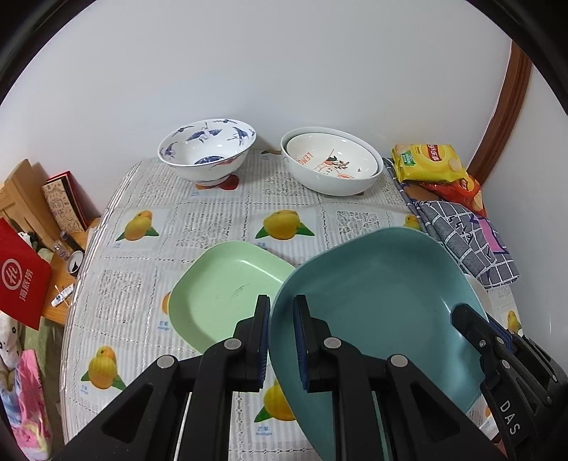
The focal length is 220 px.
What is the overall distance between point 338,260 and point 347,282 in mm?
18

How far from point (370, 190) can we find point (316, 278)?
351 millimetres

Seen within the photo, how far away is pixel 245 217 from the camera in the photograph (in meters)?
0.340

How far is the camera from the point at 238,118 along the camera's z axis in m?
0.407

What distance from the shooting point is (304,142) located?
0.422 metres

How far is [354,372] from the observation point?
0.064 meters

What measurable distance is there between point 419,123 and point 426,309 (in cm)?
51.1

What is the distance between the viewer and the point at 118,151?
40.9cm

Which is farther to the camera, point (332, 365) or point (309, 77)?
point (309, 77)

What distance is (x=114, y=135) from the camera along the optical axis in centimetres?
37.4

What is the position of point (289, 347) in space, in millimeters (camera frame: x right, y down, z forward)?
(5, 58, 117)

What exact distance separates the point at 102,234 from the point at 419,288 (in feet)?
1.526

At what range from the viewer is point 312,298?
13.2 cm

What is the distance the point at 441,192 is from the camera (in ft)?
1.335

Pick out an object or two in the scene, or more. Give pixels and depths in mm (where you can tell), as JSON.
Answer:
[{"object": "blue-and-white bowl", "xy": [208, 154], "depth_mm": 412}, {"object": "teal plate", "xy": [376, 294], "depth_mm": 141}, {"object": "light green plate", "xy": [223, 287], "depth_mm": 261}, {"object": "red bag", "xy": [21, 279]}, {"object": "table", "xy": [212, 220], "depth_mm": 337}]

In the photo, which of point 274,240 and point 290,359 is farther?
point 274,240

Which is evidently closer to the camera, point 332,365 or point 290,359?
point 332,365

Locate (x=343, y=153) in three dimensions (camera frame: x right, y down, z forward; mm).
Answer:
(138, -204, 433)
